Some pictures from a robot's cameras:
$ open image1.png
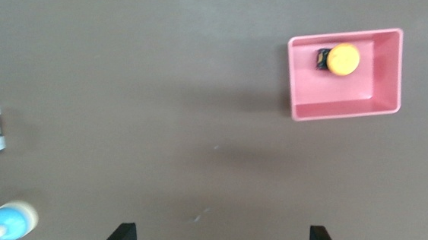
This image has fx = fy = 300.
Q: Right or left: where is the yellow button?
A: right
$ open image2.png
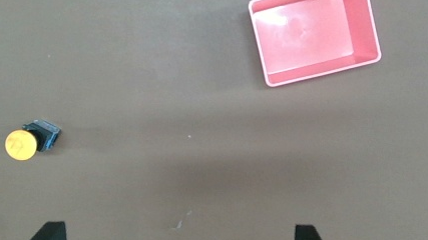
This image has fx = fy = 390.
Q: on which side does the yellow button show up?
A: left
